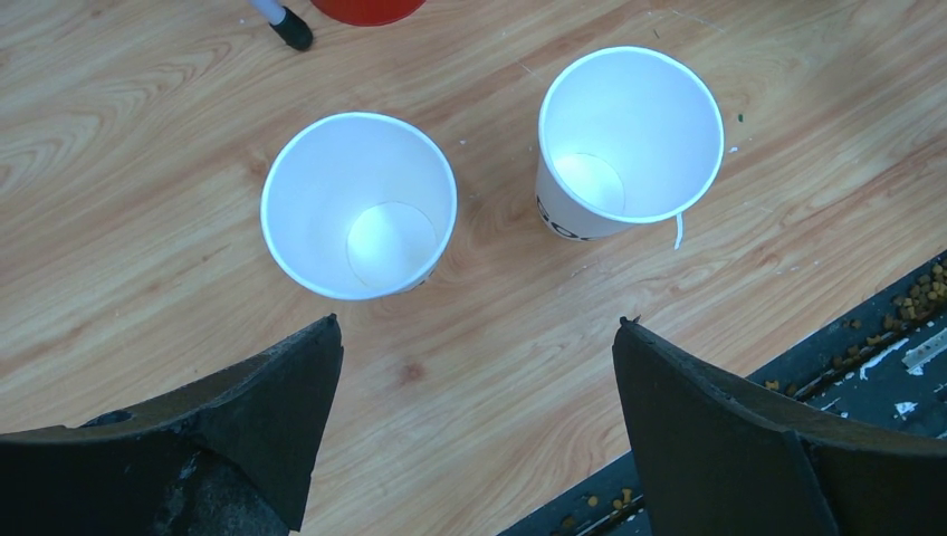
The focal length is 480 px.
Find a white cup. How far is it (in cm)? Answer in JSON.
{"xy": [629, 114], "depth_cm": 27.4}
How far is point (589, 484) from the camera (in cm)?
32.3
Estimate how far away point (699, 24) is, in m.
0.359
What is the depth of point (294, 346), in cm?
11.5
